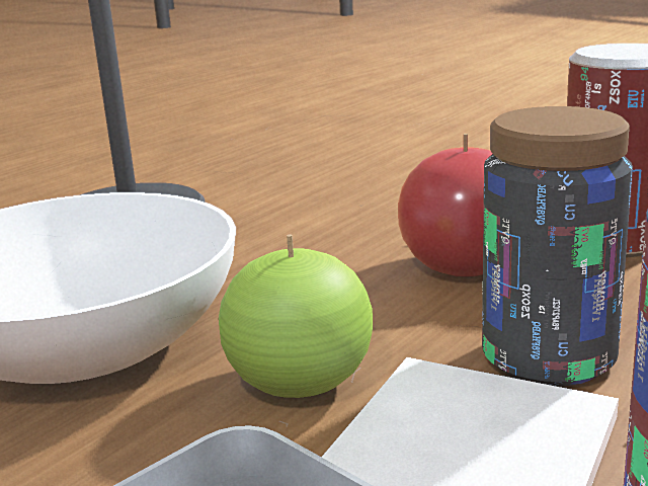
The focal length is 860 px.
Distance from camera to the point at x=241, y=237 minus distance to the jar @ x=555, y=242: what is it? I need it in mm. Roughly is fine.
238 mm

Report the point-to-point distance between the bowl @ x=67, y=276 and the point at x=614, y=482. I need it in mm. Roughly is fine.
328 mm

Which object lies further away from the lens, the bowl @ x=67, y=276 or the point at x=31, y=363?
the bowl @ x=67, y=276

The point at x=614, y=482 is how far from the camera? I need it in mm. Roughly is fine.
327 mm

Determine the distance from the jar @ x=555, y=242 to the point at x=31, y=363. I need it in mm. Roughly is fine.
232 mm

